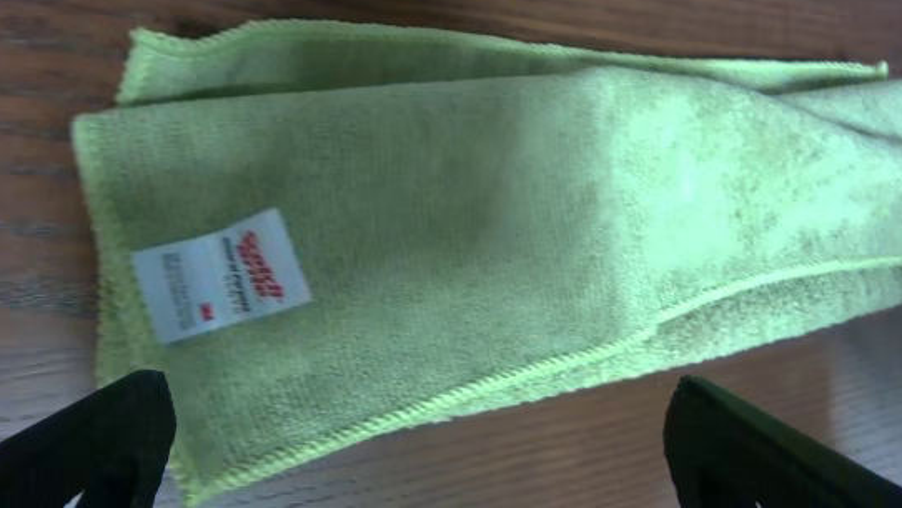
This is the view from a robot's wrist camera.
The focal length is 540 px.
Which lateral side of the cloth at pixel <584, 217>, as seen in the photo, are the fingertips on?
left

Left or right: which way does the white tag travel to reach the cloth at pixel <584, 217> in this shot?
right

